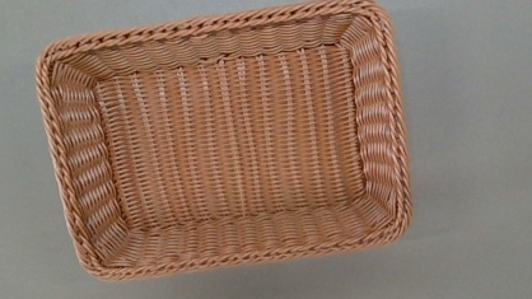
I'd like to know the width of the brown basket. 24.0cm
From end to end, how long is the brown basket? 33.8cm
